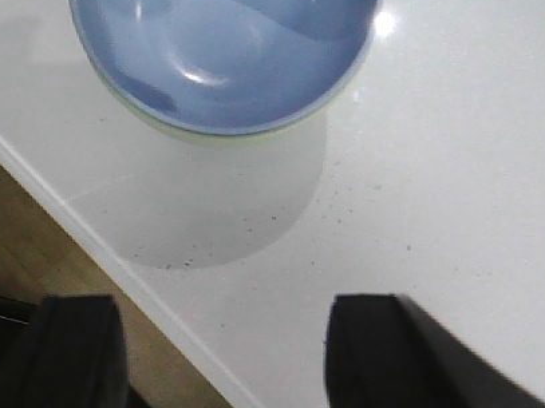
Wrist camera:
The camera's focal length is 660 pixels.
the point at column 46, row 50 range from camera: 34.5 cm
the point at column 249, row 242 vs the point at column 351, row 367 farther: the point at column 249, row 242
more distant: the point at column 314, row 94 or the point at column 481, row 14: the point at column 481, row 14
